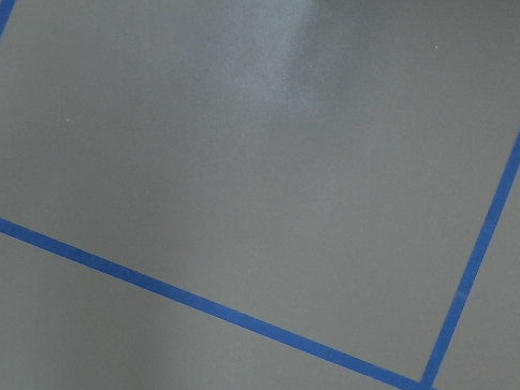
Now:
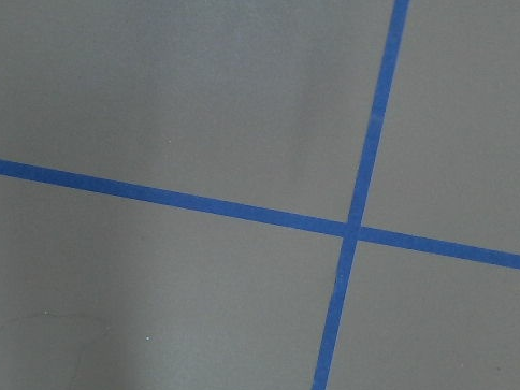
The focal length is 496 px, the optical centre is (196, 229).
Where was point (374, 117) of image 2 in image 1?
[459, 294]
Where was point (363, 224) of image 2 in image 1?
[435, 386]
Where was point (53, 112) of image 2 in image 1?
[181, 237]
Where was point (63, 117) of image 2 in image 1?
[189, 243]
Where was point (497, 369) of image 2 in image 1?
out of view
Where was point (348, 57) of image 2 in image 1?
[445, 238]
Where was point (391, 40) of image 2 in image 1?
[485, 230]
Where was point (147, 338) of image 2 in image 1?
out of view
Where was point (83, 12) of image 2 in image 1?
[225, 158]
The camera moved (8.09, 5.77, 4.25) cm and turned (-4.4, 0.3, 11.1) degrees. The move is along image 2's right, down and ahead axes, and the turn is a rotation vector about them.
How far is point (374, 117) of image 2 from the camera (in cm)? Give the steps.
In image 1: (459, 294)
Lens distortion: small
Without the rotation = (459, 294) rotated by (4.4, -0.3, -11.1) degrees = (459, 205)
Shift in y = 205 - 117 = 88 px
Pixels from centre = 205 - 229 = -24 px
Depth = (focal length * move down - pixels from centre * move ahead) / shift = (496 * 5.77 - (-24) * 4.25) / 88 = (2861.92 - (-102)) / 88 = 2963.92 / 88 = 33.7 cm
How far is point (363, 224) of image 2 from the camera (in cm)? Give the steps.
In image 1: (435, 386)
Lens distortion: small
Without the rotation = (435, 386) rotated by (4.4, -0.3, -11.1) degrees = (449, 298)
Shift in x = 449 - 363 = 86 px
Pixels from centre = 449 - 196 = 253 px
Depth = (focal length * move right - pixels from centre * move ahead) / shift = (496 * 8.09 - 253 * 4.25) / 86 = (4012.64 - 1075.25) / 86 = 2937.39 / 86 = 34.2 cm
